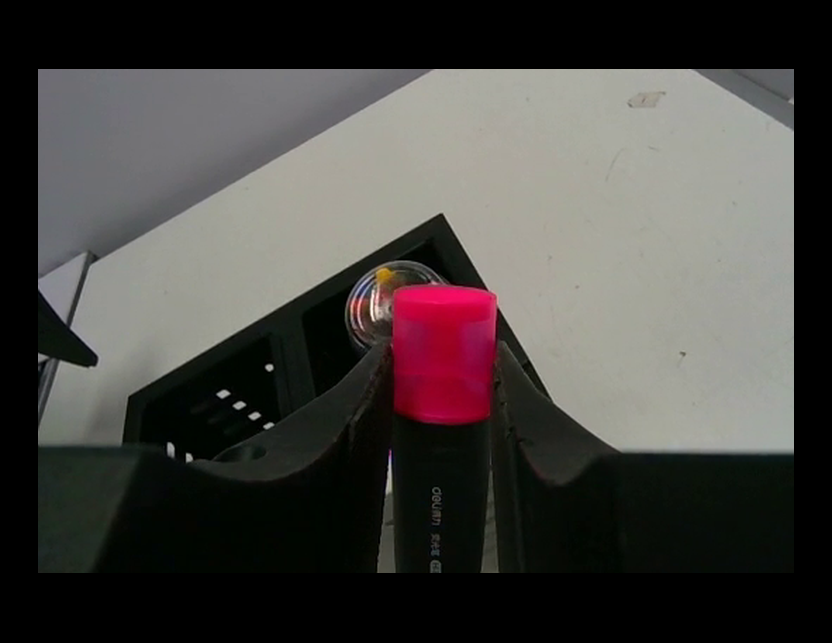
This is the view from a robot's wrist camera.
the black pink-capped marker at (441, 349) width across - 2.5 cm
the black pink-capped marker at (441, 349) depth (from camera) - 12.8 cm
